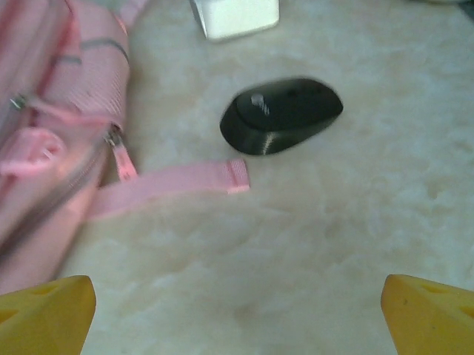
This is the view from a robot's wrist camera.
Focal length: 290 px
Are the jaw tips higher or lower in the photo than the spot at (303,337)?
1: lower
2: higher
2
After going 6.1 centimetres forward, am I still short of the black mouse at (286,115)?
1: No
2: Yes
2
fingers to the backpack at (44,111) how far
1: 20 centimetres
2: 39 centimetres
1
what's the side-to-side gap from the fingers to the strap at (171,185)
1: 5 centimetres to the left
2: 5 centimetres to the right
1
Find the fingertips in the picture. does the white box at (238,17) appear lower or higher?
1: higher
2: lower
1
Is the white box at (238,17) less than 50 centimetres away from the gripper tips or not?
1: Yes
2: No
1
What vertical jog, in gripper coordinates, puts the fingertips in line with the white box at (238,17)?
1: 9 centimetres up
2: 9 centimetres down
1
